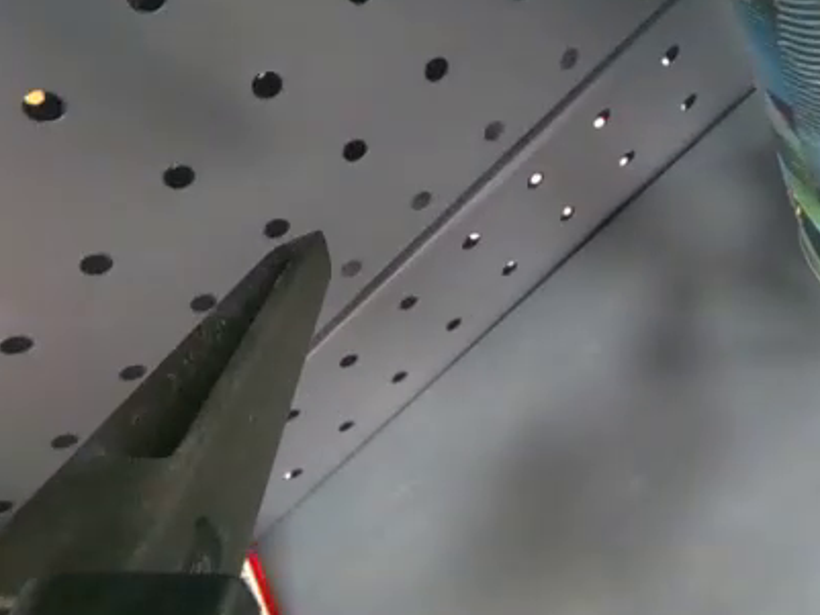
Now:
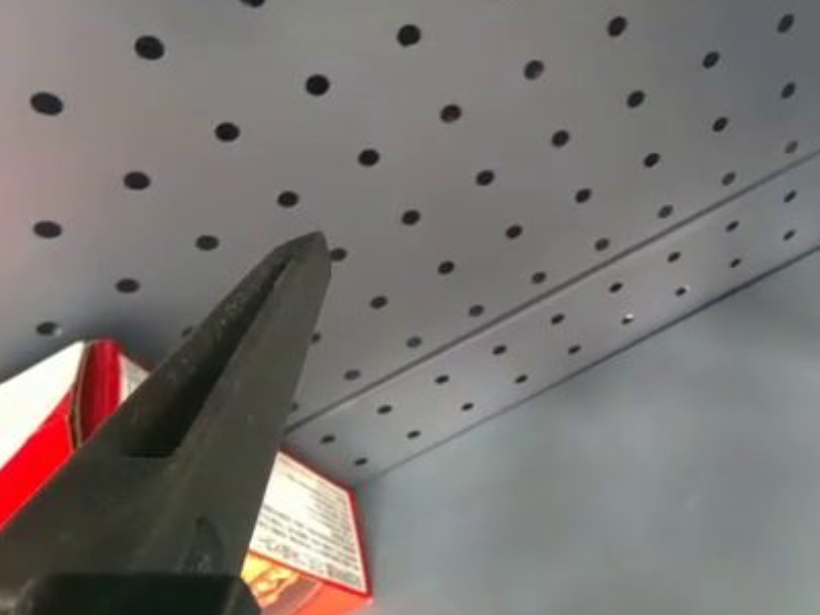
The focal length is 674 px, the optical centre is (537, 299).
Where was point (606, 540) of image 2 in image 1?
[542, 555]
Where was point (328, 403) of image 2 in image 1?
hidden
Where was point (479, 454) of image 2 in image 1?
[379, 475]
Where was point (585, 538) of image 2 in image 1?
[518, 556]
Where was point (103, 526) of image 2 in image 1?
on the gripper
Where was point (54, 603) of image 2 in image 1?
on the gripper
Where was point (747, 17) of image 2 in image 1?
out of view
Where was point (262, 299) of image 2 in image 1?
on the gripper
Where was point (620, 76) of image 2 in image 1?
out of view
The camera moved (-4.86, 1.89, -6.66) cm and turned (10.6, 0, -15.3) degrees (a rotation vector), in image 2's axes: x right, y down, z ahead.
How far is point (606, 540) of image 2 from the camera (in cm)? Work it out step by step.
Match in image 1: (542, 555)
Lens distortion: small
Corrected for the turn = (542, 555) rotated by (-10.6, 0, 15.3) degrees = (451, 700)
Disparity in y = 700 − 540 = 160 px
Pixels from centre = 700 − 299 = 401 px
Depth = (focal length × move down − pixels from centre × move ahead) / disparity = (674 × 1.89 − 401 × (-6.66)) / 160 = (1273.86 − (-2670.66)) / 160 = 3944.52 / 160 = 24.7 cm
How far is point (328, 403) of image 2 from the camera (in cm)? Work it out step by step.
Match in image 1: hidden, so can't triangulate
Depth ≈ 24.3 cm
